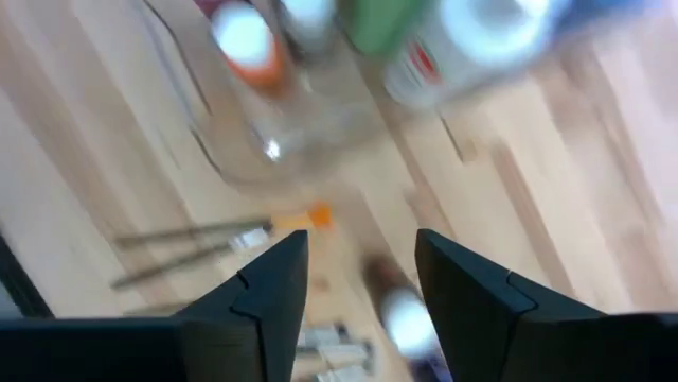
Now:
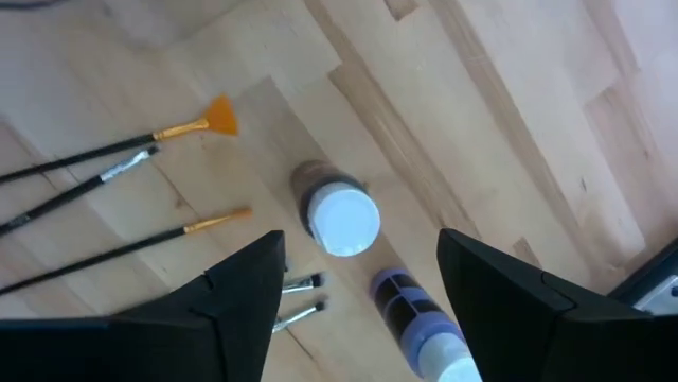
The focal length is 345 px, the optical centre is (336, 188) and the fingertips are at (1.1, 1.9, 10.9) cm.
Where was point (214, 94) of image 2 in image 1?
[318, 197]
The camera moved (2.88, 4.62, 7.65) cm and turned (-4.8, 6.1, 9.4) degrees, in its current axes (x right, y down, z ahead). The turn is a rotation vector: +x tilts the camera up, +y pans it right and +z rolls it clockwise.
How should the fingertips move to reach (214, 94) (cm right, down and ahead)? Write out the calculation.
Same point in image 1: (318, 197)
Lens distortion: small
Corrected for the turn = (318, 197) rotated by (4.8, -6.1, -9.4) degrees = (280, 174)
Shift in y = 174 − 94 = 80 px
Pixels from centre = 174 − 188 = -14 px
Depth = (focal length × move down − pixels from centre × move ahead) / shift = (345 × 4.62 − (-14) × 7.65) / 80 = (1593.9 − (-107.1)) / 80 = 1701 / 80 = 21.3 cm
Right of the camera = (x − centre x) × depth / focal length = (214 − 336) × 21.3 / 345 = -7.5 cm
Down from the camera = (y − centre y) × depth / focal length = (94 − 188) × 21.3 / 345 = -5.8 cm
From the fingertips = (right, down, depth) − fingertips = (-7.5, -5.8, 21.3) − (1.1, 1.9, 10.9) = (-8.6, -7.7, 10.4) cm
Is that point where the fingertips would close? no
